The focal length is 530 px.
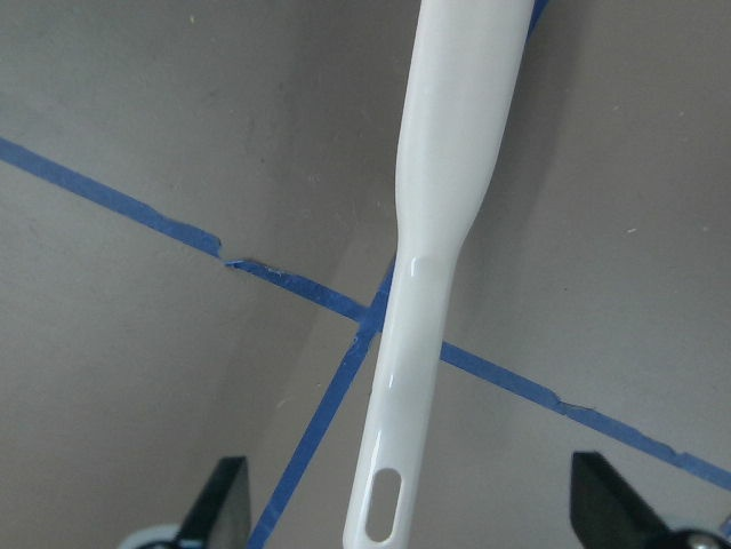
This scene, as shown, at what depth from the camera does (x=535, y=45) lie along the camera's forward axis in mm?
233

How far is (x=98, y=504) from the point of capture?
0.983 ft

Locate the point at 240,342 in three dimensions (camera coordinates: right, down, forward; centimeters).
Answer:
(-6.5, 3.4, 27.3)

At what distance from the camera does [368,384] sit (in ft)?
0.92

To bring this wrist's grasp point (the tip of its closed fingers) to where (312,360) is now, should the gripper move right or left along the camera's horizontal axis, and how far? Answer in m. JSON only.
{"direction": "left", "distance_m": 0.041}

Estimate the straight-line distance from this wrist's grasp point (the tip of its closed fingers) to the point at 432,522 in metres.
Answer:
0.16

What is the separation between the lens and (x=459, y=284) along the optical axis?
0.26 meters

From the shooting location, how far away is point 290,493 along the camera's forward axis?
0.30 m

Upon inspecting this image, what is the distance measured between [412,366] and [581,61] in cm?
15.4

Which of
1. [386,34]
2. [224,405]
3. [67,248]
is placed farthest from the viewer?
[224,405]

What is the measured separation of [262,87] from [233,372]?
0.14 metres

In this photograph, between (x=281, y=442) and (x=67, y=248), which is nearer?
(x=67, y=248)

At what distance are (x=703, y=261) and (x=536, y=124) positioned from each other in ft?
0.36

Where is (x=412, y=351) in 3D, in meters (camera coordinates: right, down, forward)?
(0.018, 0.030, 0.213)

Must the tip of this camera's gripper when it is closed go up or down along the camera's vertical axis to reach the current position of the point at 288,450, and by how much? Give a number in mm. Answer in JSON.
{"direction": "down", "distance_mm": 37}

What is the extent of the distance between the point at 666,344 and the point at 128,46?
0.30m

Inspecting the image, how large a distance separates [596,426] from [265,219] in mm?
204

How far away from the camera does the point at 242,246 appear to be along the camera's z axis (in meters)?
0.26

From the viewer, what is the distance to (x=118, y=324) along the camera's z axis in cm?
27.1

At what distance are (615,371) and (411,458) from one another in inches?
4.56

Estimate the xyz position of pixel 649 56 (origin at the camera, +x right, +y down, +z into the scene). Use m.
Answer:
(0.126, -0.098, 0.235)

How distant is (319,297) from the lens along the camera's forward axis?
0.27 meters

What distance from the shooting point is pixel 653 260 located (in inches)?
10.21

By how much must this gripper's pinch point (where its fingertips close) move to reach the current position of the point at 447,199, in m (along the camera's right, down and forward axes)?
(0.018, -0.087, 0.040)

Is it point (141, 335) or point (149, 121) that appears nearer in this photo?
point (149, 121)

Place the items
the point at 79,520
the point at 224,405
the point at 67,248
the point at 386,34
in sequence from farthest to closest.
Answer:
the point at 79,520 → the point at 224,405 → the point at 67,248 → the point at 386,34
